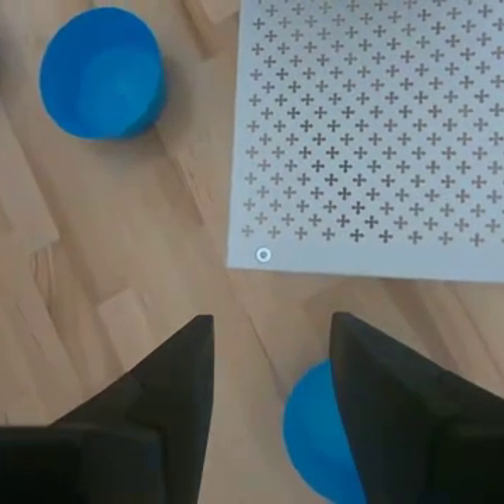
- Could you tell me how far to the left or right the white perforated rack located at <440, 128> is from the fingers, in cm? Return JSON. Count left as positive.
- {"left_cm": -10.6}
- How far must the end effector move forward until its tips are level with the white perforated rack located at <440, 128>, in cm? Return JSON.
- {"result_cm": 16.7}
